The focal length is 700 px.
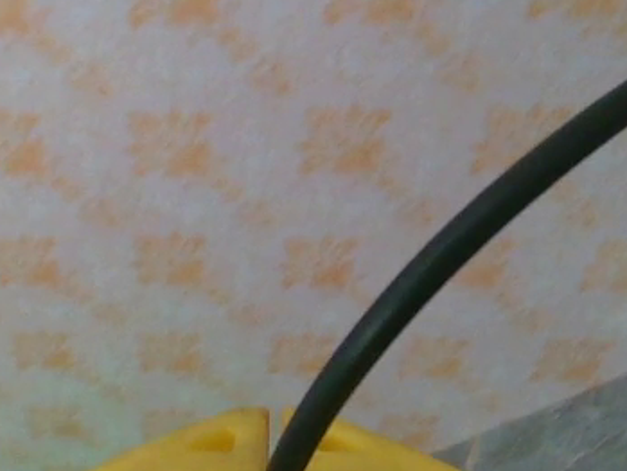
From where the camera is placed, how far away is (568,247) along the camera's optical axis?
43.1 centimetres

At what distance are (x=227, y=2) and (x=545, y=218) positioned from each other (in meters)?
0.22

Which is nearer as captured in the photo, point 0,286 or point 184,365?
point 0,286

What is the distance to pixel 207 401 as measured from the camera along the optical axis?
0.55 meters

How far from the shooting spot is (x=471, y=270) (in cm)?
44.6

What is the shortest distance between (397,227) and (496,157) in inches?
2.84

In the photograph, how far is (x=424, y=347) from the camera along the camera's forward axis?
0.50 meters

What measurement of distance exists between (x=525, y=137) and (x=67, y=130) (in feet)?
0.81

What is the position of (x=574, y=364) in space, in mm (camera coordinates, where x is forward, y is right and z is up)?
(507, 182, -89)

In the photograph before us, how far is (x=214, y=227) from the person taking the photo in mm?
422

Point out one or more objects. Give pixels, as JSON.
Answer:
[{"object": "black wire", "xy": [509, 186]}]

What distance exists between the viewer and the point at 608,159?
38.5 centimetres

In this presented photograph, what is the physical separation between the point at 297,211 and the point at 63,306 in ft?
0.60

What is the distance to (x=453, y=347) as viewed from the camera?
498 mm

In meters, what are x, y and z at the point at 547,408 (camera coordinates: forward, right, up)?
(0.539, 0.173, -0.128)

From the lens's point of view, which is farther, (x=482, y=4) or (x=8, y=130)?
(x=8, y=130)

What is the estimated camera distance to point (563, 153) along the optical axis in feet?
0.21

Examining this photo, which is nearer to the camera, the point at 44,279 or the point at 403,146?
the point at 403,146
